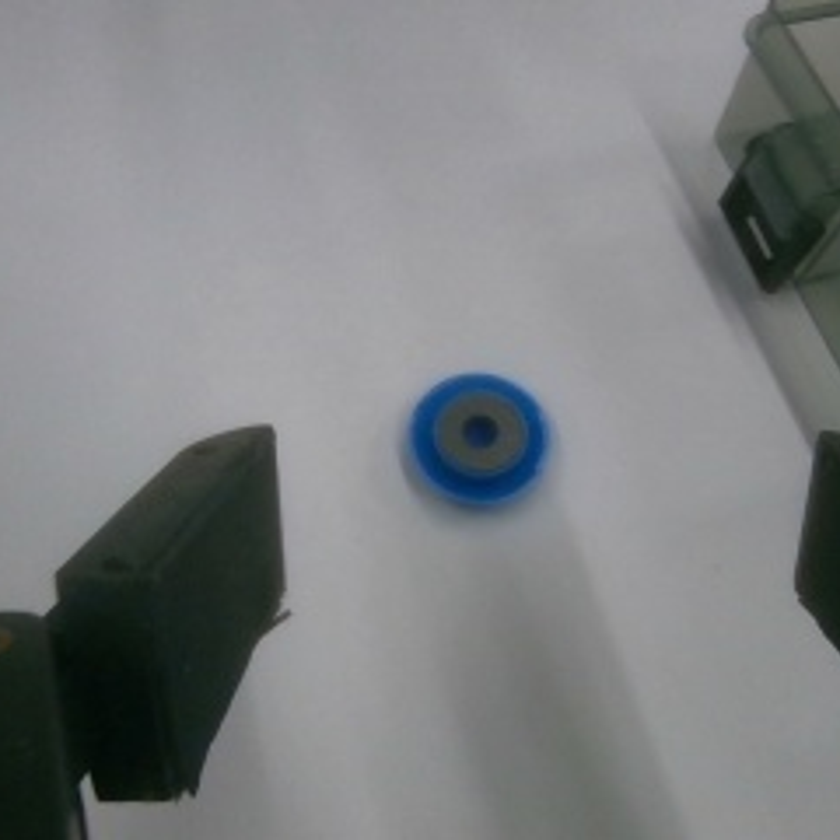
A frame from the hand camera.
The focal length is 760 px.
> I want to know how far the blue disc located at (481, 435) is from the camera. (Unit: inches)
6.3
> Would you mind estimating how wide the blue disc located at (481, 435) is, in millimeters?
28
